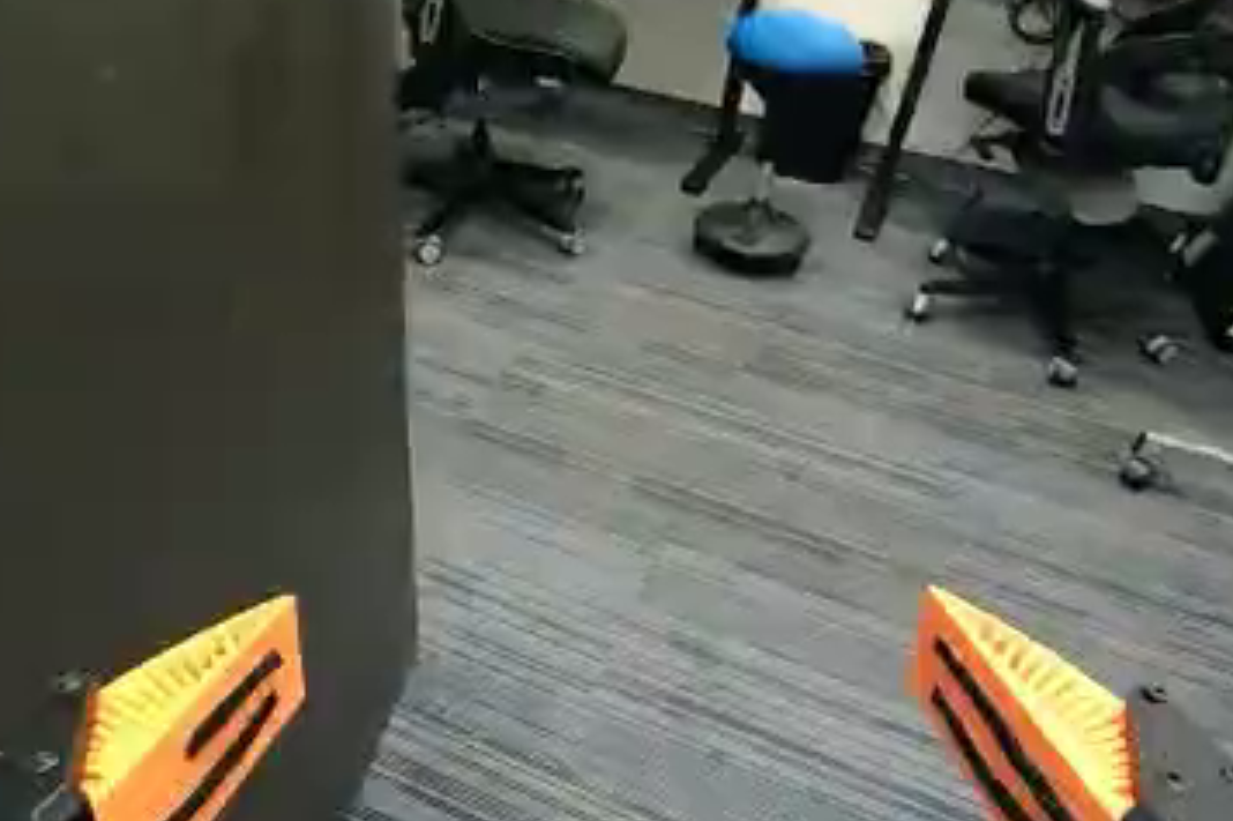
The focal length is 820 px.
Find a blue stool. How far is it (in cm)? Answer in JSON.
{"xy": [815, 77], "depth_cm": 185.4}
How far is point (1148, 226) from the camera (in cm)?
259.2
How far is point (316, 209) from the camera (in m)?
0.62
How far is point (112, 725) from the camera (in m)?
0.13
